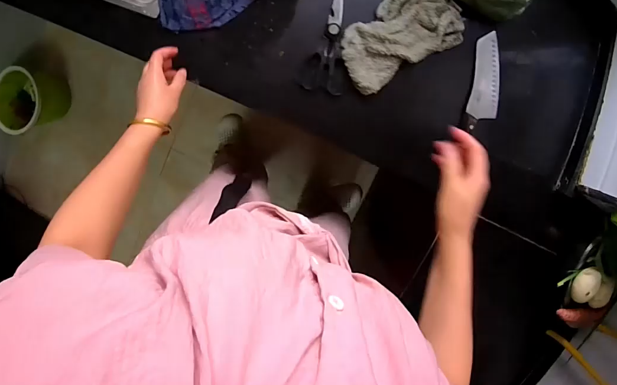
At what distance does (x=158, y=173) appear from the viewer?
4.302ft

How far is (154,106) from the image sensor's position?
1.511ft

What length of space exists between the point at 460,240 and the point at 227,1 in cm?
51.1

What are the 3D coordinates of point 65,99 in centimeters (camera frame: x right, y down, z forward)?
(-96.5, -34.4, 117.7)

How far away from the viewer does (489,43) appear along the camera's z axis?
59.1cm

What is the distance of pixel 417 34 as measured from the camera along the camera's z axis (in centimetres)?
54.5

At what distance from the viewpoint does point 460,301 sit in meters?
0.42

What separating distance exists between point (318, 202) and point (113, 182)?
3.285 ft

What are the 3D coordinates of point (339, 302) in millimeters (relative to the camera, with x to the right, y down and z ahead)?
(25, 84, 267)

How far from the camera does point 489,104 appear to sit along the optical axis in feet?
2.02

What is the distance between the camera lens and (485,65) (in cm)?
59.7

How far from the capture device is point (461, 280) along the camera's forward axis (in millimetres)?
424

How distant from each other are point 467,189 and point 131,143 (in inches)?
16.88

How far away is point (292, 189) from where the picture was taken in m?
1.34

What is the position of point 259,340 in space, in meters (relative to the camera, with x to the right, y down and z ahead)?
(-0.027, 0.090, 0.206)
